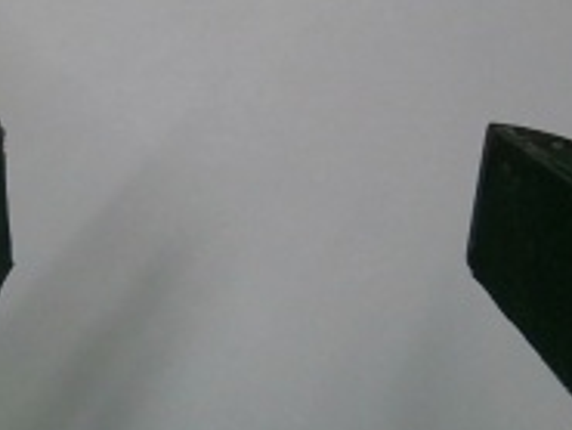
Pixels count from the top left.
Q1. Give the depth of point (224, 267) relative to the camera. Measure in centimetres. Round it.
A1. 18cm.

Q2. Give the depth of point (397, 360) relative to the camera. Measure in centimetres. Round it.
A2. 18cm.

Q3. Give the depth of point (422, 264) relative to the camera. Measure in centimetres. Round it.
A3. 20cm.

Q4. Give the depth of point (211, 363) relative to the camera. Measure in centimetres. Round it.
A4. 16cm.

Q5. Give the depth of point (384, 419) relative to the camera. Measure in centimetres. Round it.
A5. 17cm.

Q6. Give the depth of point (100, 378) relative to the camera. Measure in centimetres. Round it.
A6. 15cm.

